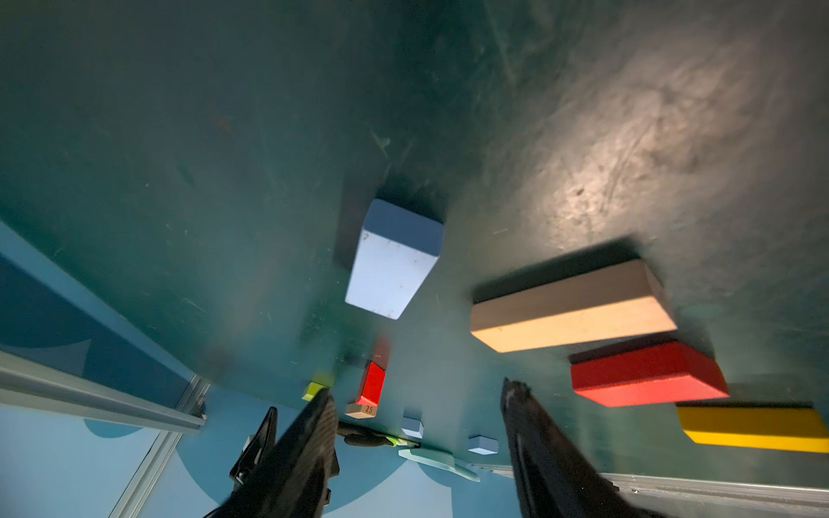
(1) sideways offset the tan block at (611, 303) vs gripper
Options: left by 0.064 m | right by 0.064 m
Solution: right by 0.064 m
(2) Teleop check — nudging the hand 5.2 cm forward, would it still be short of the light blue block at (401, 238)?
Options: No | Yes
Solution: No
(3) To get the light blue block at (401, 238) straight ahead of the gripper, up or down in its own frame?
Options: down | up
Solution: up
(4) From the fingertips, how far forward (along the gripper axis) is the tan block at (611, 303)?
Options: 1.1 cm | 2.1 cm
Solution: 2.1 cm
